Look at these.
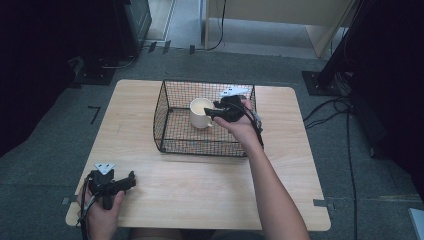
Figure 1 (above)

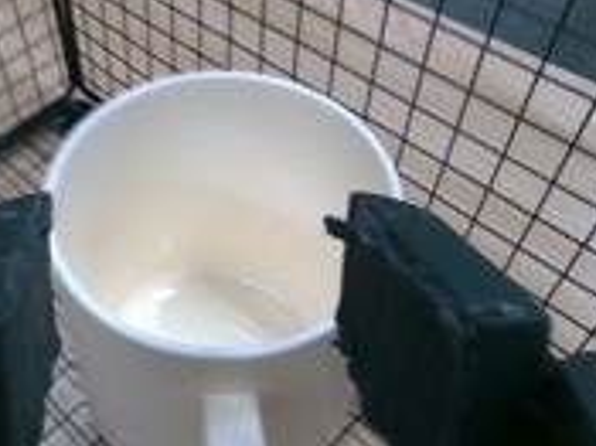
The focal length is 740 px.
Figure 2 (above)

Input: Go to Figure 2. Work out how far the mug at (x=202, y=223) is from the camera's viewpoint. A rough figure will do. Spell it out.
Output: Twenty-two centimetres.
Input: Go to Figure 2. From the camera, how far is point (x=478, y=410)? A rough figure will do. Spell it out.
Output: Seven centimetres.
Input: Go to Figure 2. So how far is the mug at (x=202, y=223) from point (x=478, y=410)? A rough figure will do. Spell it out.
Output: Sixteen centimetres.
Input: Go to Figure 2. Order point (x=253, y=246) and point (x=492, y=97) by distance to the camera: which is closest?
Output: Point (x=253, y=246).
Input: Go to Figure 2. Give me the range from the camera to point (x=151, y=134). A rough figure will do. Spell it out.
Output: Twenty centimetres.
